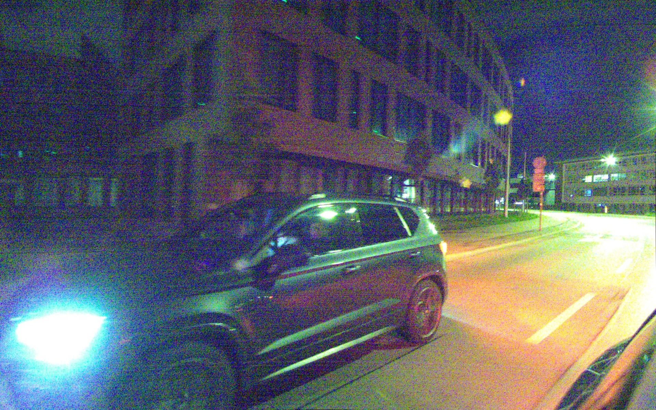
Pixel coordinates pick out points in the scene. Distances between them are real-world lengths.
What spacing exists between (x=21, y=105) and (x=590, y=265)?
57.7m

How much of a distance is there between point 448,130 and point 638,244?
14814mm

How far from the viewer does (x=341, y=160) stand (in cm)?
1928

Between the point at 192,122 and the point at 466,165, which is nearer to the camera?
the point at 192,122

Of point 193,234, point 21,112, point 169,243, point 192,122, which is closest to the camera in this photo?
point 169,243

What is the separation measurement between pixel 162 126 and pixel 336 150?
951cm

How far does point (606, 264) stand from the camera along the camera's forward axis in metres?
8.55

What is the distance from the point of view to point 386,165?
21.7 metres

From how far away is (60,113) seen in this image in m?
43.5

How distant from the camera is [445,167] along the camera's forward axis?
2499cm

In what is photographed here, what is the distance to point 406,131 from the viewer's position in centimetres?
2144

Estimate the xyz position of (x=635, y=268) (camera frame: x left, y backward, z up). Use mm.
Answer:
(-7560, -8217, -1564)

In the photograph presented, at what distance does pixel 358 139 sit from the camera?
17.6 m

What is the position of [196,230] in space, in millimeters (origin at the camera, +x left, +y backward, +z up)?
(1329, -3558, -300)

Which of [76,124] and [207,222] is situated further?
[76,124]

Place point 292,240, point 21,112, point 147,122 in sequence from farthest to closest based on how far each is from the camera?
point 21,112 → point 147,122 → point 292,240

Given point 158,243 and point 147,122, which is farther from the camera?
point 147,122

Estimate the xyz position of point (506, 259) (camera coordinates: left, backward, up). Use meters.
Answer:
(-4.90, -9.11, -1.51)

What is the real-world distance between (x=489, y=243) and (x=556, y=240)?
16.0ft

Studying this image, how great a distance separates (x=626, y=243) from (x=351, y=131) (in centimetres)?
1232

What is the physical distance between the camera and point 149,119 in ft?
68.3

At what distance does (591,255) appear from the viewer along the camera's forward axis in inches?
397

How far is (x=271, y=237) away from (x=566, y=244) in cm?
1331
